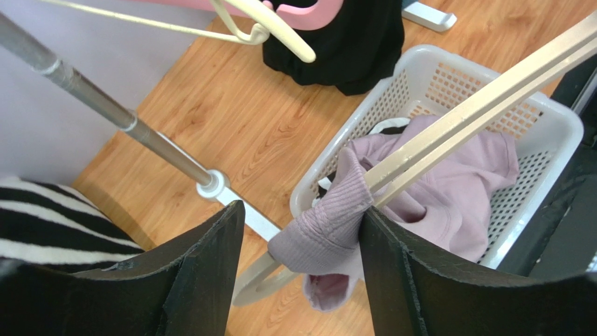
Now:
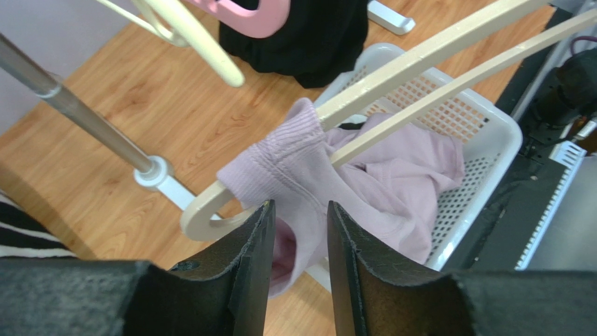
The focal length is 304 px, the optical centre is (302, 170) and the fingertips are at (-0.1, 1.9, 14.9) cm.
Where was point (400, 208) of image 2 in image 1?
[448, 208]
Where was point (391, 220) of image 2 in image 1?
[436, 222]
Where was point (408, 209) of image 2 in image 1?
[457, 209]
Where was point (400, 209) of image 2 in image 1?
[448, 209]
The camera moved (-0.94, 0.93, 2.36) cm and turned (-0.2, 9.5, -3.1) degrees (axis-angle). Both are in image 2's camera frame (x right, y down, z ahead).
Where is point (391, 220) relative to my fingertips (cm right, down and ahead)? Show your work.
In image 1: (436, 222)
Lens distortion: small
Corrected for the turn = (436, 222) rotated by (0.2, -9.5, 3.1) degrees = (377, 224)
Shift in x = 377 - 391 = -14 px
Pixels from centre = 377 - 302 = 75 px
Depth = (focal length × move right - pixels from centre × move ahead) / shift = (304 × (-0.94) - 75 × 2.36) / (-14) = (-285.76 - 177) / (-14) = -462.76 / (-14) = 33.1 cm
Right of the camera = (x - centre x) × depth / focal length = (391 - 302) × 33.1 / 304 = 9.7 cm
Down from the camera = (y - centre y) × depth / focal length = (220 - 170) × 33.1 / 304 = 5.4 cm
Offset = (right, down, depth) - fingertips = (9.7, 5.4, 33.1) - (-0.1, 1.9, 14.9) = (9.8, 3.5, 18.2) cm
Is that point where the fingertips would close? no
